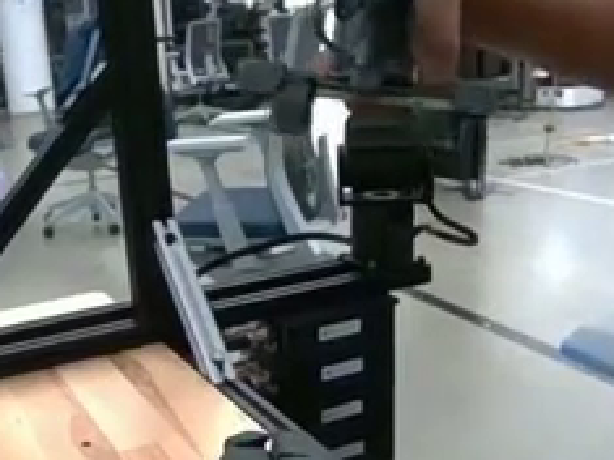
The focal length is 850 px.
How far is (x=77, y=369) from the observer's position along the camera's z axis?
54.5 centimetres

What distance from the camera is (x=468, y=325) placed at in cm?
247.4

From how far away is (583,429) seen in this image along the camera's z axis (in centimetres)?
194.0

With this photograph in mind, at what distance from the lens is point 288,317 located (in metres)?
0.793

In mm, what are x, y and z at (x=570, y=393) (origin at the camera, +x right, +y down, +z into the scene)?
(624, 396, 2099)

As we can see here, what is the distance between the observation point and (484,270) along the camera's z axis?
2.889m

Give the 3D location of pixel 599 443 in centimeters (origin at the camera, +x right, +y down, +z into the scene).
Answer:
(62.7, 46.6, 189.4)

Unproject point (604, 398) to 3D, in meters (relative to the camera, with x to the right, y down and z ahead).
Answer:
(0.700, 0.407, 2.093)

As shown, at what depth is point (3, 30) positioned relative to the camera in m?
3.788

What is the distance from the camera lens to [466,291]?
2.713 m

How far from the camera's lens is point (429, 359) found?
2.271 metres

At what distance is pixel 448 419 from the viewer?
1.979 meters
